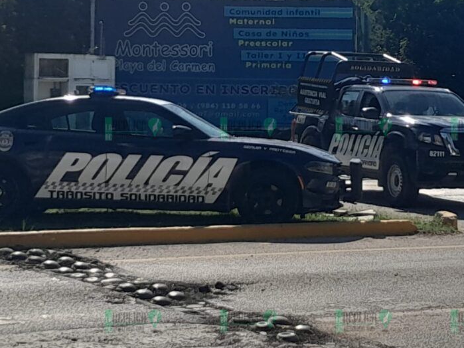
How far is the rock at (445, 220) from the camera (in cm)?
1165.6
